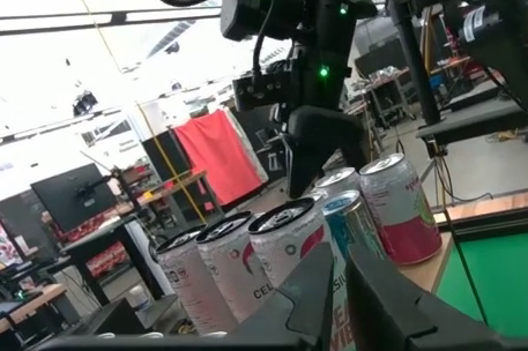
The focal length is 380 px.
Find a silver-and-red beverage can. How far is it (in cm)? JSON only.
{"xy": [223, 240], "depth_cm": 29.8}
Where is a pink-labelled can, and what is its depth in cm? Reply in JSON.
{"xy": [389, 178], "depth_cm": 41.0}
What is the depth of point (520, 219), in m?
0.693
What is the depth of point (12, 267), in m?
2.582
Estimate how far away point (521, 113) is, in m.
0.961
